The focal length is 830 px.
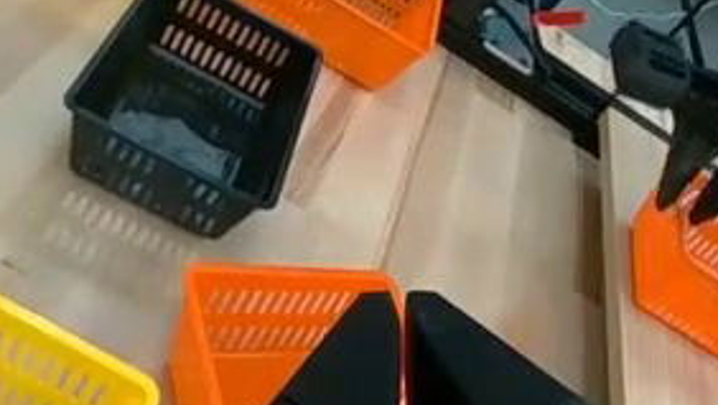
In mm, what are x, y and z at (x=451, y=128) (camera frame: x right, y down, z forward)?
(71, -57, 648)

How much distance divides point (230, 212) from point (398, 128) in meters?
0.220

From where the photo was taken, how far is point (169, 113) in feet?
1.602

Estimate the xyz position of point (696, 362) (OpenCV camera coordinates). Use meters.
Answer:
(0.212, 0.101, 0.531)

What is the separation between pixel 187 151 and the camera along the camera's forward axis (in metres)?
0.475

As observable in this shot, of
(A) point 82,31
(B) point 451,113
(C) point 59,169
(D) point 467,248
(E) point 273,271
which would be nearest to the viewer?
(E) point 273,271

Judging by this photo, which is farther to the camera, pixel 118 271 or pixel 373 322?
pixel 118 271

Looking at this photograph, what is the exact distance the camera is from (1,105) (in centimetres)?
42.4

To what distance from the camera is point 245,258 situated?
44.8cm

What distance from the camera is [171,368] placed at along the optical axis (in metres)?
0.379

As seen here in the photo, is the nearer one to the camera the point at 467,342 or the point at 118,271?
the point at 467,342

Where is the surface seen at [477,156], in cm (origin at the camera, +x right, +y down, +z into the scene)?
(8.9, -3.5, 63.8)

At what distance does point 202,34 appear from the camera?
51.2 centimetres

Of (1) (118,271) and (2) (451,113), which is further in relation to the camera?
(2) (451,113)

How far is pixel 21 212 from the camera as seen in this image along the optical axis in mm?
390

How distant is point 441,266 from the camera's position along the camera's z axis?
531mm

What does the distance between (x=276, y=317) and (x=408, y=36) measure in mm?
315

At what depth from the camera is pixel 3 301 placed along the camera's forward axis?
0.297 meters

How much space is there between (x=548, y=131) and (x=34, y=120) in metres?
0.447

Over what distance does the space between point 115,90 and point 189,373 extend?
188 millimetres

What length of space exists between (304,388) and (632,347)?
1.535ft

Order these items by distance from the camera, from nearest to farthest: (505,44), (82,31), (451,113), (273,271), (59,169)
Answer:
(273,271) < (59,169) < (82,31) < (451,113) < (505,44)

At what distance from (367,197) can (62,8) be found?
8.69 inches
